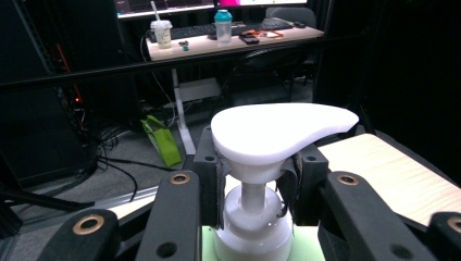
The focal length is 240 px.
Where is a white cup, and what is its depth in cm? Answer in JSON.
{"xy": [160, 25], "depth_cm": 115.5}
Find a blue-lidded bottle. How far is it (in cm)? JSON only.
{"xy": [223, 16], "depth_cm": 117.1}
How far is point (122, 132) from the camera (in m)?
1.87
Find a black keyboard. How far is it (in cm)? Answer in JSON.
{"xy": [271, 24], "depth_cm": 153.6}
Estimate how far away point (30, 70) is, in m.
1.23
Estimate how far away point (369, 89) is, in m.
1.47
